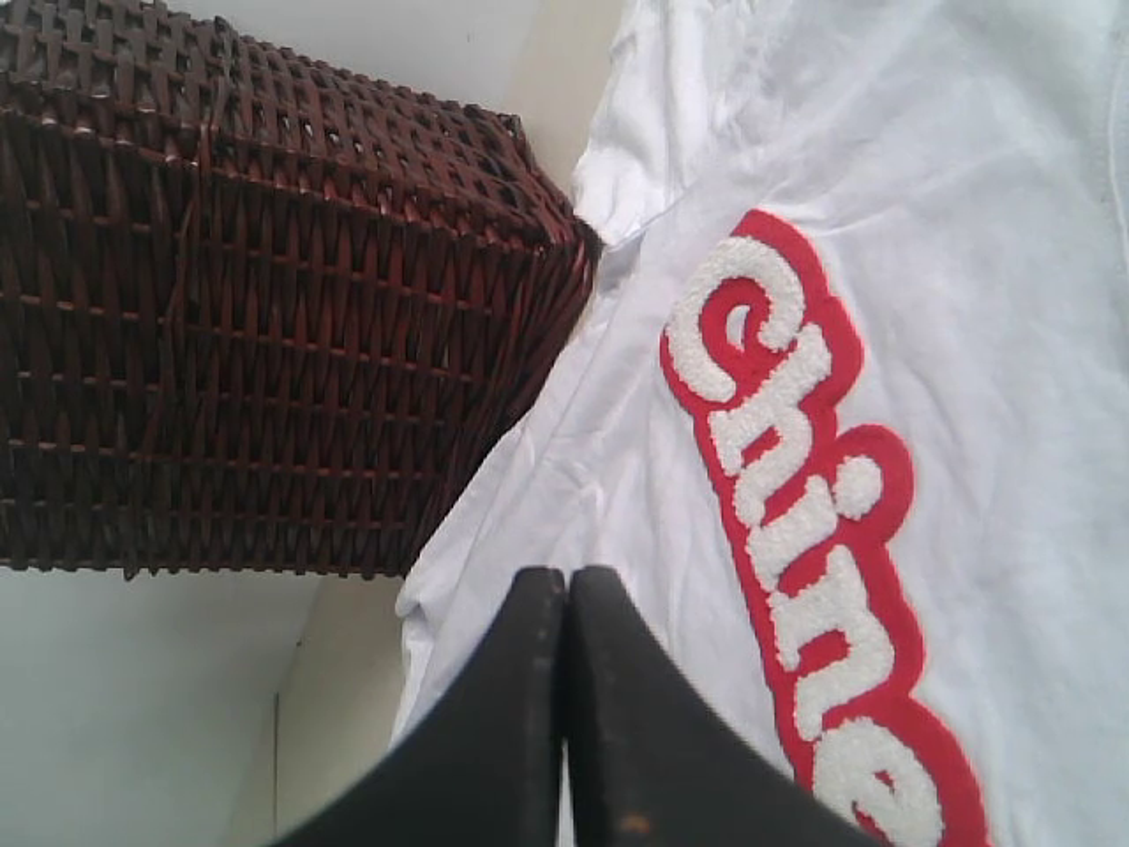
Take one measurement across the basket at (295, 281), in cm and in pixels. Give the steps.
True size ≈ 32.1 cm
Opposite edges: (299, 55), (299, 572)
Size in pixels = 572 − 55 = 517 px
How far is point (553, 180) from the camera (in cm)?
54.6
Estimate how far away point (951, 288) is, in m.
0.255
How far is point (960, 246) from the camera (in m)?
0.255
